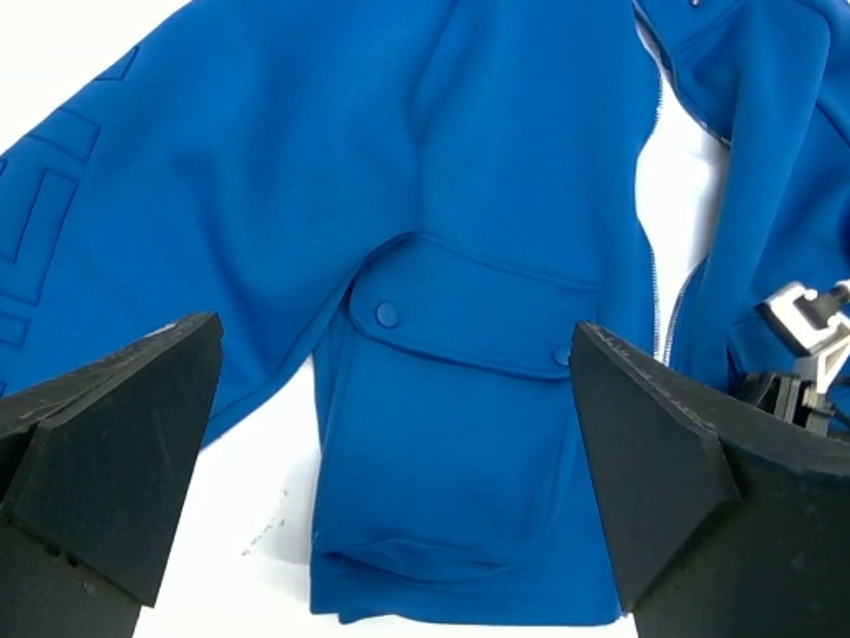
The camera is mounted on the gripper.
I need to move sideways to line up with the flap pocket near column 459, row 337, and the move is 3 cm to the right.
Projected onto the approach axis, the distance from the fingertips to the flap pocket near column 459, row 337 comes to 13 cm.
